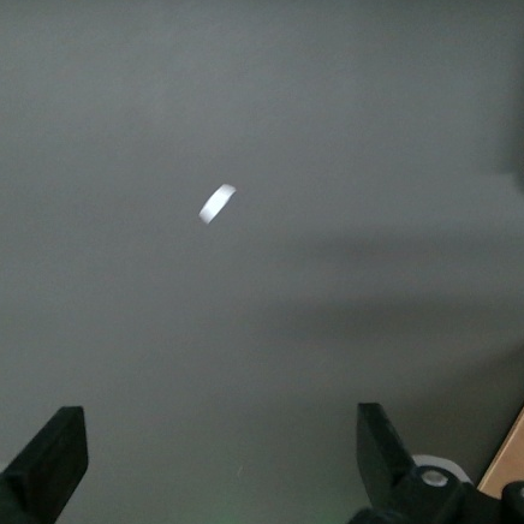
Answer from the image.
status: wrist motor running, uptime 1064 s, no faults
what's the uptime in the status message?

1064 s

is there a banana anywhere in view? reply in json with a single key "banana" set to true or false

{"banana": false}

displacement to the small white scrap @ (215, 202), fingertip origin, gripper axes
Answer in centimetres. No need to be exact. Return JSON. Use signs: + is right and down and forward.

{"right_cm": -3, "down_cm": -5, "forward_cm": 39}

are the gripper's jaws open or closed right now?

open, with a wide gap

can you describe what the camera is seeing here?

it's a mostly bare, plain grey surface with a small white piece on it and some soft shadows towards the right. two black gripper fingers poke in along the bottom edge. in the bottom right corner there's a bit of something tan or orange-brown, with a pale curved edge next to it.

